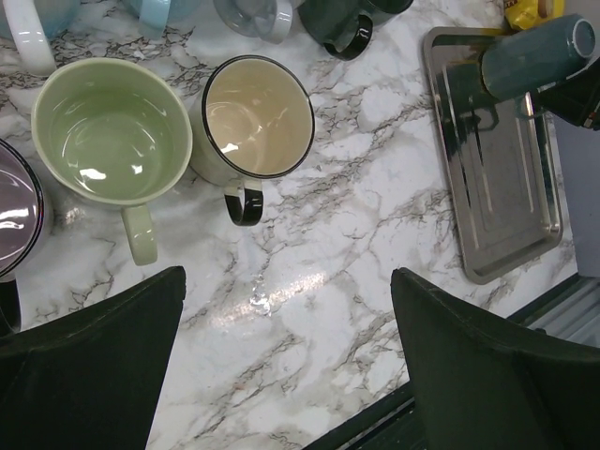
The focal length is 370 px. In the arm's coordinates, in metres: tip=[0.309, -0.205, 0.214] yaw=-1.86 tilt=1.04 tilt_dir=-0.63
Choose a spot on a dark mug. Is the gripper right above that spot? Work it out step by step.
Dark mug: pixel (340, 23)
Where the gripper would land: (184, 265)
Offset right in the image ≈ 0.129 m
Offset up in the image ≈ 0.229 m
Image right, in the arm's axes = (cos(yaw), sin(yaw)) = (cos(-1.86), sin(-1.86)) = (-0.285, -0.958)
Image up, in the arm's axes = (-sin(yaw), cos(yaw)) = (0.958, -0.285)
Move = offset right · image right + offset up · image up = 0.129 · (-0.285, -0.958) + 0.229 · (0.958, -0.285) = (0.183, -0.189) m
Target = tip + move = (0.309, -0.205) + (0.183, -0.189) = (0.492, -0.394) m
Length of the move = √(0.183² + (-0.189)²) = 0.263 m
Lined up (within 0.02 m)? 0.263 ≥ 0.02, so no
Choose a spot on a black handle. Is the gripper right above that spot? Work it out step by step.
Black handle: pixel (245, 216)
Where the gripper would land: (184, 265)
Offset right in the image ≈ 0.028 m
Offset up in the image ≈ 0.038 m
Image right, in the arm's axes = (cos(yaw), sin(yaw)) = (cos(-1.86), sin(-1.86)) = (-0.285, -0.958)
Image up, in the arm's axes = (-sin(yaw), cos(yaw)) = (0.958, -0.285)
Move = offset right · image right + offset up · image up = 0.028 · (-0.285, -0.958) + 0.038 · (0.958, -0.285) = (0.028, -0.038) m
Target = tip + move = (0.309, -0.205) + (0.028, -0.038) = (0.337, -0.243) m
Length of the move = √(0.028² + (-0.038)²) = 0.047 m
Lined up (within 0.02 m)? 0.047 ≥ 0.02, so no
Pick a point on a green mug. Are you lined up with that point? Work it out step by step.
Green mug: pixel (111, 130)
Where the gripper would land: (184, 265)
Offset right in the image ≈ -0.061 m
Offset up in the image ≈ 0.109 m
Image right, in the arm's axes = (cos(yaw), sin(yaw)) = (cos(-1.86), sin(-1.86)) = (-0.285, -0.958)
Image up, in the arm's axes = (-sin(yaw), cos(yaw)) = (0.958, -0.285)
Move = offset right · image right + offset up · image up = -0.061 · (-0.285, -0.958) + 0.109 · (0.958, -0.285) = (0.122, 0.027) m
Target = tip + move = (0.309, -0.205) + (0.122, 0.027) = (0.431, -0.178) m
Length of the move = √(0.122² + 0.027²) = 0.125 m
Lined up (within 0.02 m)? 0.125 ≥ 0.02, so no
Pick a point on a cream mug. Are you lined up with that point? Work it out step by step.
Cream mug: pixel (253, 116)
Where the gripper would land: (184, 265)
Offset right in the image ≈ 0.058 m
Offset up in the image ≈ 0.139 m
Image right, in the arm's axes = (cos(yaw), sin(yaw)) = (cos(-1.86), sin(-1.86)) = (-0.285, -0.958)
Image up, in the arm's axes = (-sin(yaw), cos(yaw)) = (0.958, -0.285)
Move = offset right · image right + offset up · image up = 0.058 · (-0.285, -0.958) + 0.139 · (0.958, -0.285) = (0.117, -0.095) m
Target = tip + move = (0.309, -0.205) + (0.117, -0.095) = (0.426, -0.300) m
Length of the move = √(0.117² + (-0.095)²) = 0.151 m
Lined up (within 0.02 m)? 0.151 ≥ 0.02, so no
